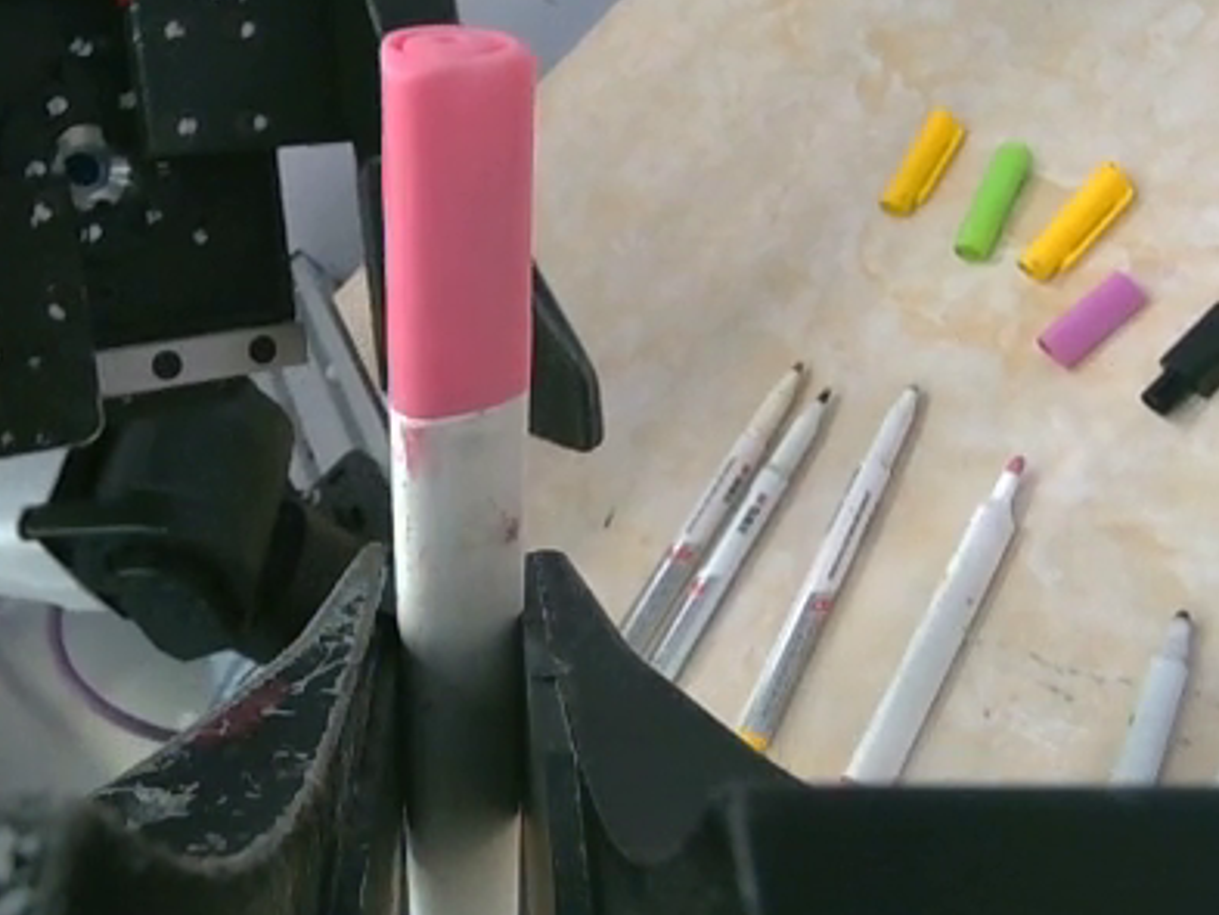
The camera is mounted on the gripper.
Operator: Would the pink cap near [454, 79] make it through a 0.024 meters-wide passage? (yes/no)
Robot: Yes
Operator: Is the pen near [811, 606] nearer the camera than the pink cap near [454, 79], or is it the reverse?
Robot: pink cap
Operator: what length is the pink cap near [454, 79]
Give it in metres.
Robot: 0.031
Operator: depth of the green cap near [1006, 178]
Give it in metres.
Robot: 0.404
